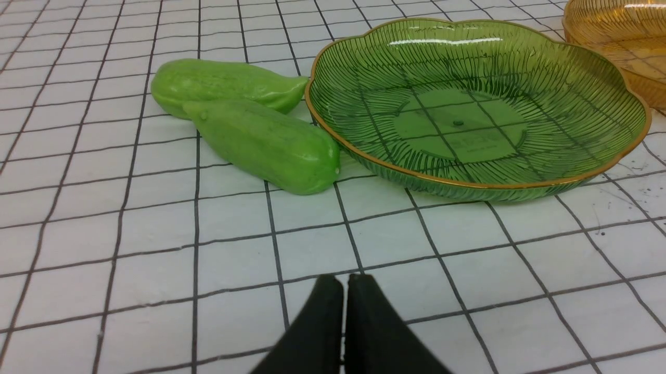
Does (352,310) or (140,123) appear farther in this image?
(140,123)

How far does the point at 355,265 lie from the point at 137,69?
0.321 m

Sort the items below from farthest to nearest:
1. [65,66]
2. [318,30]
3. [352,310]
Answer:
[318,30]
[65,66]
[352,310]

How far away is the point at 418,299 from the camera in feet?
0.894

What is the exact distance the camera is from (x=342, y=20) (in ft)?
1.857

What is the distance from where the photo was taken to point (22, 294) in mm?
270

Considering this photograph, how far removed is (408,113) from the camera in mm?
401

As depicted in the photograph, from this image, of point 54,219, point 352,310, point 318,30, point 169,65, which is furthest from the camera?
point 318,30

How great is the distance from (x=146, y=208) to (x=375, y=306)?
26.3 centimetres

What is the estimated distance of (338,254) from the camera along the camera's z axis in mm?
293

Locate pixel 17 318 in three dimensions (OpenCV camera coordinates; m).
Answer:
(-0.174, 0.069, 0.258)

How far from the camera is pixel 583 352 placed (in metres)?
0.251

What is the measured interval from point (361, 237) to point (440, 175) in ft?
0.265

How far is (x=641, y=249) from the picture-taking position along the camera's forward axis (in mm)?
305

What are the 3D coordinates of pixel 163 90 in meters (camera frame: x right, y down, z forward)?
(-0.138, -0.083, 0.379)

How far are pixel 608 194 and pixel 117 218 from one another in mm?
345

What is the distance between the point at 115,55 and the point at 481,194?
0.402 metres

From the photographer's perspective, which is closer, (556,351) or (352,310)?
(352,310)

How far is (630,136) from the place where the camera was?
1.072ft

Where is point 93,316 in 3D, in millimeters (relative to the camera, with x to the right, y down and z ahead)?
(-133, 68, 260)

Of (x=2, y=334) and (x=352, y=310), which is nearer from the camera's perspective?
(x=352, y=310)

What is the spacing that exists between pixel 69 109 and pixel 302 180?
0.240m

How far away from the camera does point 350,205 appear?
0.325m
